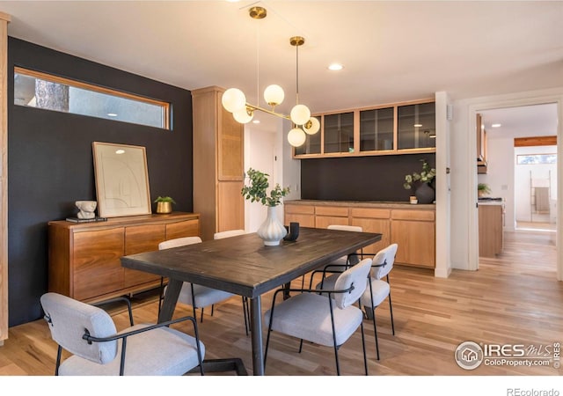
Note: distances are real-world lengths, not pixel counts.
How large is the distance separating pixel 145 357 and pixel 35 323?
2.09m

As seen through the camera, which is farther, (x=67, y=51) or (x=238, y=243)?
(x=67, y=51)

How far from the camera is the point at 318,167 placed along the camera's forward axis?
6.00 metres

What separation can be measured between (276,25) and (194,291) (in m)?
2.04

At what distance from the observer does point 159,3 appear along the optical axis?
89.4 inches

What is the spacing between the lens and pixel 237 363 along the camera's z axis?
84.2 inches

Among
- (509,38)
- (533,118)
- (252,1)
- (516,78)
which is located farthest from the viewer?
(533,118)

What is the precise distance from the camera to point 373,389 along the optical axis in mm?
1585

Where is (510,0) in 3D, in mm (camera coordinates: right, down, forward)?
(1455, -1254, 2180)

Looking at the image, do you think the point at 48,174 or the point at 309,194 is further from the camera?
the point at 309,194

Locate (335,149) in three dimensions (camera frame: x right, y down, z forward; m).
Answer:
(0.85, -0.77, 5.39)

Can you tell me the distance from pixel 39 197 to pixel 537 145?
32.9ft

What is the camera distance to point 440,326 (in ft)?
9.14

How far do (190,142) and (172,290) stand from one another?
2574 millimetres

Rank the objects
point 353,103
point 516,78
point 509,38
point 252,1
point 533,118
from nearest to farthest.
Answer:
1. point 252,1
2. point 509,38
3. point 516,78
4. point 353,103
5. point 533,118

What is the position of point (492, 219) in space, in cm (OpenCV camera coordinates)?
(342, 35, 557)

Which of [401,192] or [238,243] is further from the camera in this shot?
[401,192]

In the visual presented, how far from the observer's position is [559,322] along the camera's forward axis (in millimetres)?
2867

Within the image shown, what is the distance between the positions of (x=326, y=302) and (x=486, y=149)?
24.8 ft

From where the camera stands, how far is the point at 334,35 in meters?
2.72

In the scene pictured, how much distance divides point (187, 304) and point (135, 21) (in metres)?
2.08

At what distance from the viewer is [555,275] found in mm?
4320

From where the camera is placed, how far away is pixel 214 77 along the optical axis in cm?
380
